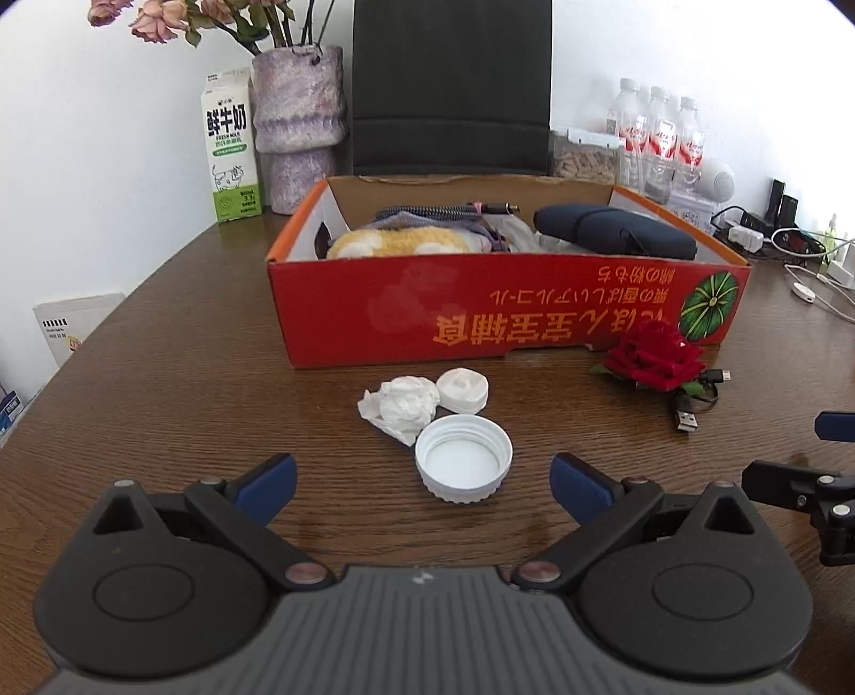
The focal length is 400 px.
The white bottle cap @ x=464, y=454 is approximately forty millimetres in width.
